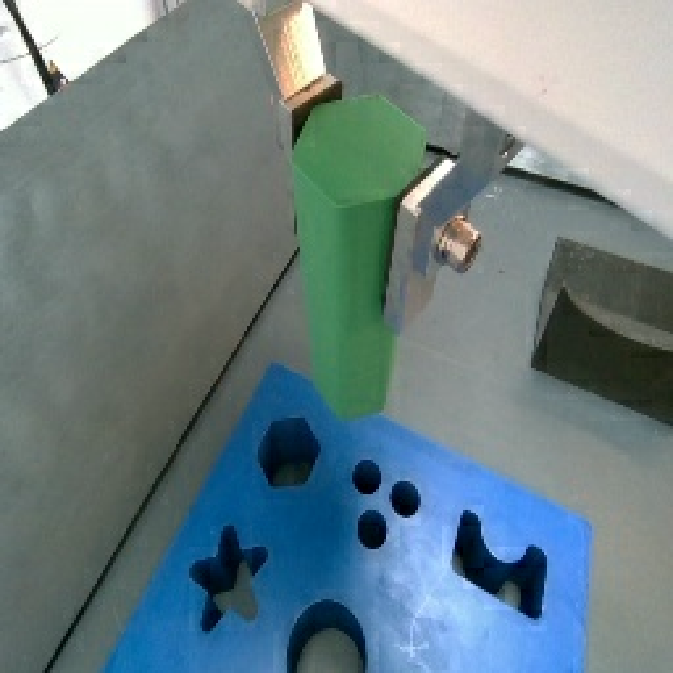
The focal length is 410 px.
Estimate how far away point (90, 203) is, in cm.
31.6
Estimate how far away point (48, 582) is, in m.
0.265
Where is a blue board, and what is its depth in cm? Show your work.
Location: (374, 532)
Edge pixels: (187, 519), (582, 519)
Size in pixels = 582 - 187 = 395 px
Real size ≈ 24.5 cm
Depth = focal length * real size / size in pixels = 410 * 24.5 / 395 = 25.4 cm
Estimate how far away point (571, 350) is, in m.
0.341
